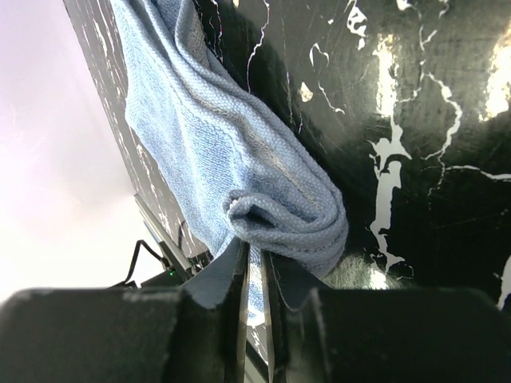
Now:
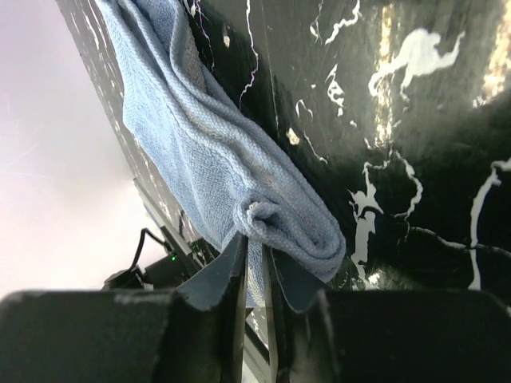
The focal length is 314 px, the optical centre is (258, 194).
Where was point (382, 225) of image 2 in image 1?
[410, 175]
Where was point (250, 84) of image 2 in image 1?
[259, 43]
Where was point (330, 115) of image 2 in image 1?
[349, 52]
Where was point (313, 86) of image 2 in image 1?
[330, 22]
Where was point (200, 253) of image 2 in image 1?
[198, 265]
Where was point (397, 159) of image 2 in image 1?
[429, 83]
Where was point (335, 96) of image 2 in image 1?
[356, 26]
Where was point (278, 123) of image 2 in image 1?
[289, 80]
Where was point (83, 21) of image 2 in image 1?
[93, 30]
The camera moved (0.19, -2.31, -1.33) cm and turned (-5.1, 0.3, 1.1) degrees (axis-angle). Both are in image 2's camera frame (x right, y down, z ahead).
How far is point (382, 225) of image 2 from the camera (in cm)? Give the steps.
In image 1: (410, 175)
Lens distortion: small
Corrected for the turn = (410, 175) rotated by (5.1, -0.3, -1.1) degrees = (409, 144)
Disparity in y = 144 − 225 = -81 px
Pixels from centre = 144 − 194 = -50 px
Depth = (focal length × move down − pixels from centre × move ahead) ÷ disparity = (314 × (-2.31) − (-50) × (-1.33)) ÷ (-81) = (-725.34 − 66.5) ÷ (-81) = -791.84 ÷ (-81) = 9.8 cm
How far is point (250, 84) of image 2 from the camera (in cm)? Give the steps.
In image 1: (259, 43)
Lens distortion: small
Corrected for the turn = (259, 43) rotated by (5.1, -0.3, -1.1) degrees = (254, 7)
Disparity in y = 7 − 84 = -77 px
Pixels from centre = 7 − 194 = -187 px
Depth = (focal length × move down − pixels from centre × move ahead) ÷ disparity = (314 × (-2.31) − (-187) × (-1.33)) ÷ (-77) = (-725.34 − 248.71) ÷ (-77) = -974.05 ÷ (-77) = 12.6 cm
